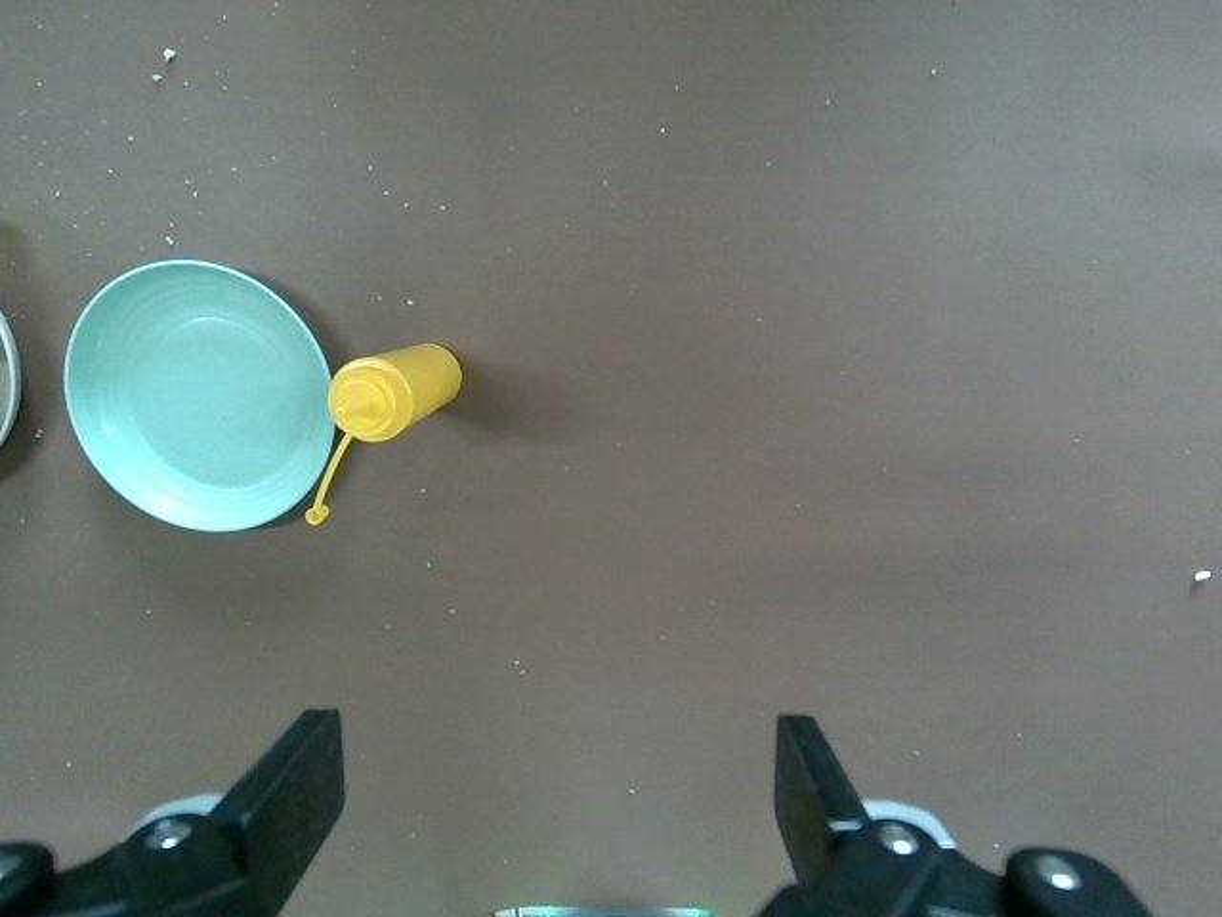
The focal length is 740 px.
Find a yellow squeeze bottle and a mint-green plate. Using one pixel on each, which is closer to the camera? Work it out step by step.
Yellow squeeze bottle: pixel (384, 392), depth: about 40.2 cm
Mint-green plate: pixel (197, 381), depth: about 54.6 cm
Comparison: 40.2 < 54.6
Answer: yellow squeeze bottle
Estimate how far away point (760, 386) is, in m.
0.543
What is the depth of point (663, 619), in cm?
58.7
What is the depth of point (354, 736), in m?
0.618
